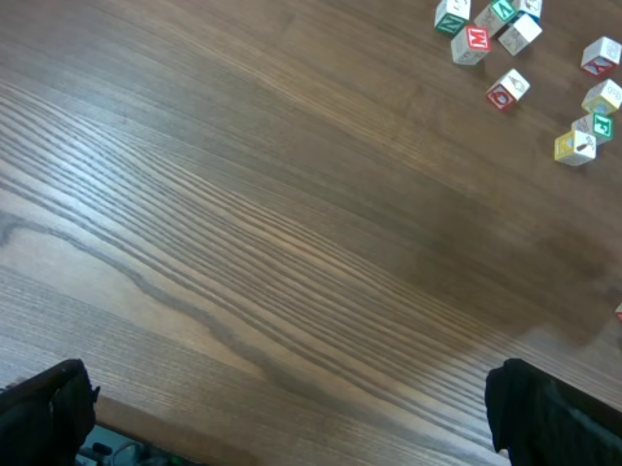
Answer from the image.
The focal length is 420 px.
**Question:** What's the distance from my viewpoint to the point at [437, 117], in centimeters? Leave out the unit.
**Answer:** 49.1

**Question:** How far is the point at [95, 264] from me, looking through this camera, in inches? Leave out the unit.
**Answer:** 14.8

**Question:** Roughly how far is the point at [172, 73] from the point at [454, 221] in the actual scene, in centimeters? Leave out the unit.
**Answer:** 33.9

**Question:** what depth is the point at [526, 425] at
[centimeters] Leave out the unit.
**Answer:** 8.5

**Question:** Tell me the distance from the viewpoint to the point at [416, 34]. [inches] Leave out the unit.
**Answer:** 20.0

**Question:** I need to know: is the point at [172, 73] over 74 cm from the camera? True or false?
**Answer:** false

